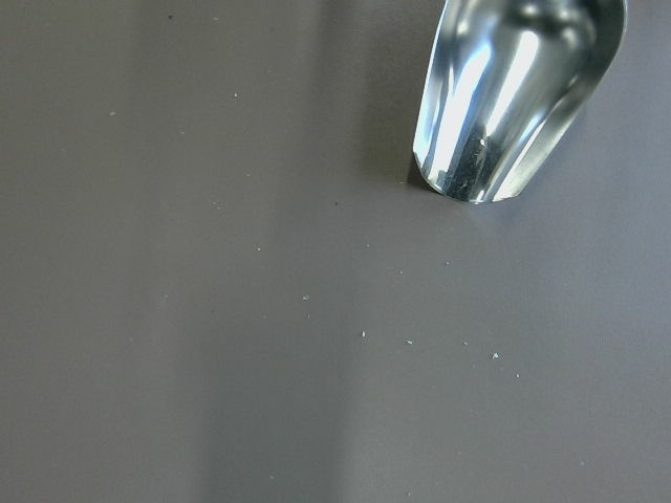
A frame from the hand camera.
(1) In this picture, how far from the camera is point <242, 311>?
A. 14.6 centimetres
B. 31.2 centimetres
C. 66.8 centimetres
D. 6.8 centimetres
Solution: B
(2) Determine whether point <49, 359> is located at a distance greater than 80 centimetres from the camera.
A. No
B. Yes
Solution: A
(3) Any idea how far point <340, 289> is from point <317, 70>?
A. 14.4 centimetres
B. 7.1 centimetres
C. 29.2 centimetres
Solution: A
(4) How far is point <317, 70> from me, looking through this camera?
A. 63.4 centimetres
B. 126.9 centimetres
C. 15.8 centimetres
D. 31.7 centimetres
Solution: D
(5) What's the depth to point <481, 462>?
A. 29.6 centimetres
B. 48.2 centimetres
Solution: A
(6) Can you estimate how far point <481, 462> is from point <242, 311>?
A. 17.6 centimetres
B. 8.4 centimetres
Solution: A
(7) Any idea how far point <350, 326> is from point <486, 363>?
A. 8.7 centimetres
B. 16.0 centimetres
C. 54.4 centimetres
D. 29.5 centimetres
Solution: A
